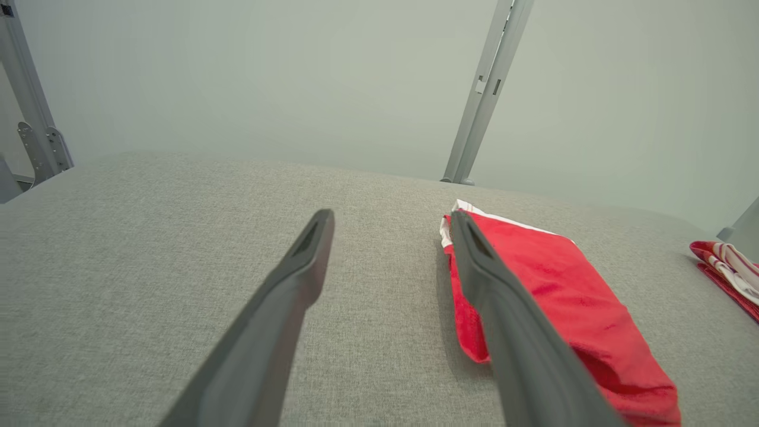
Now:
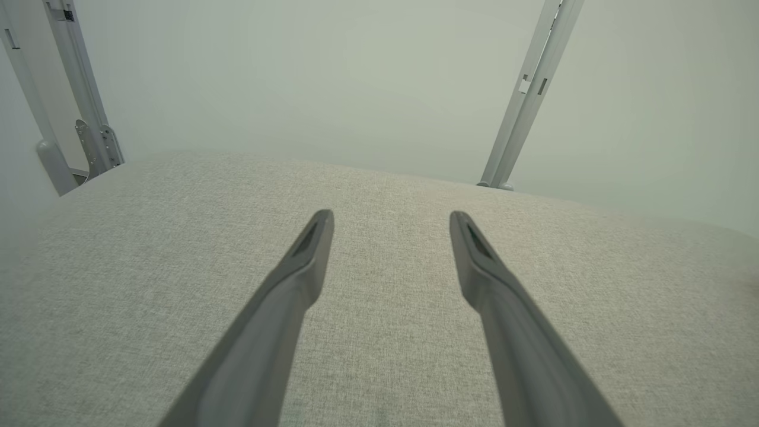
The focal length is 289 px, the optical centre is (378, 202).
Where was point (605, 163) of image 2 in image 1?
[555, 158]
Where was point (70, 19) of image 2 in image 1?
[9, 14]
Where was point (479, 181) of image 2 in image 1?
[442, 177]
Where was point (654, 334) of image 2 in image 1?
hidden
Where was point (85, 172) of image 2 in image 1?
[30, 178]
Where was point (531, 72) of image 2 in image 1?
[486, 73]
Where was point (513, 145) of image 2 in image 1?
[471, 142]
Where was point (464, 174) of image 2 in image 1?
[424, 171]
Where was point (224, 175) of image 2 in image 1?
[183, 176]
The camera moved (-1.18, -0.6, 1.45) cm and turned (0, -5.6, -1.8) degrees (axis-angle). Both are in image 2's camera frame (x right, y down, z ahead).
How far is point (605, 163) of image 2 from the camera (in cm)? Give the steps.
Match in image 1: (555, 158)
Lens distortion: small
Without the rotation = (555, 158) rotated by (0, 5.6, 1.8) degrees = (598, 161)
Parallax in x = 598 - 605 = -7 px, too small to triangulate
Depth ≈ 70.7 cm
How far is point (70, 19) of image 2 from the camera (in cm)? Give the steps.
Match in image 1: (9, 14)
Lens distortion: too large to triangulate
Depth ≈ 58.3 cm
